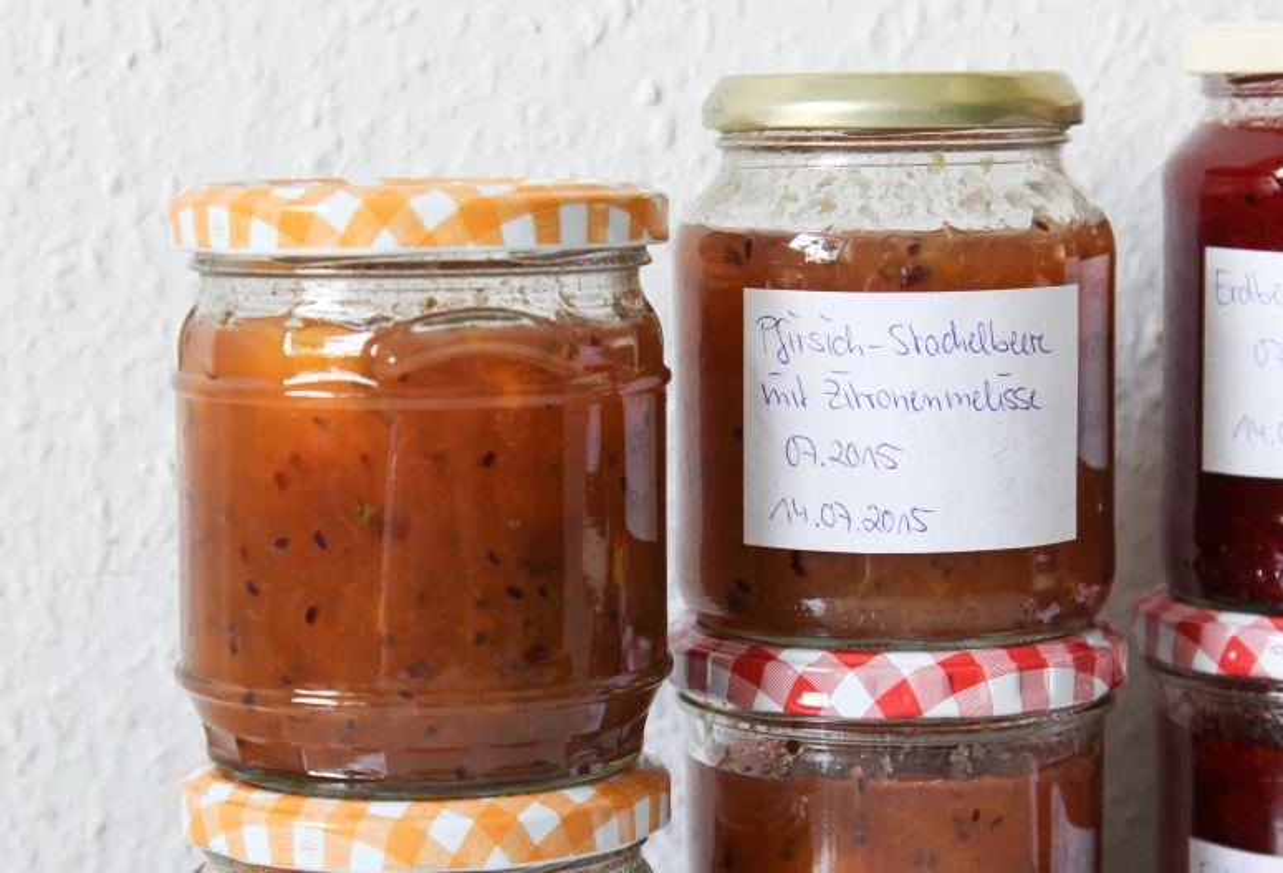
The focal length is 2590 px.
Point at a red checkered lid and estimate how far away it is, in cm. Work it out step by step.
Pixel: (899, 676)
Endpoints: (674, 676), (1124, 676)
Apparent span = 1124 - 674 = 450 px
Real span ~ 8.3 cm
Distance from the camera = focal length * real span / apparent span = 2590 * 8.3 / 450 = 47.8 cm
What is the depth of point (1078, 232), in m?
0.49
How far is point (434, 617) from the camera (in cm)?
43.4
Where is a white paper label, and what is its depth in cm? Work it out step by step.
Pixel: (909, 421)
Endpoints: (744, 424), (1075, 414)
Apparent span = sqrt((1075 - 744)**2 + (424 - 414)**2) = 331 px
Real span ~ 6.0 cm
Distance from the camera = focal length * real span / apparent span = 2590 * 6.0 / 331 = 46.9 cm
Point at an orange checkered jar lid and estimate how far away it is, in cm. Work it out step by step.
Pixel: (413, 214)
Endpoints: (169, 219), (666, 214)
Apparent span = sqrt((666 - 169)**2 + (219 - 214)**2) = 497 px
Real span ~ 8.2 cm
Distance from the camera = focal length * real span / apparent span = 2590 * 8.2 / 497 = 42.7 cm
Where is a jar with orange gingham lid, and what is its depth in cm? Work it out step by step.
Pixel: (419, 482)
Endpoints: (414, 179), (429, 791)
Apparent span = sqrt((429 - 414)**2 + (791 - 179)**2) = 612 px
Real span ~ 10.3 cm
Distance from the camera = focal length * real span / apparent span = 2590 * 10.3 / 612 = 43.6 cm
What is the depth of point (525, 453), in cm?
43.7
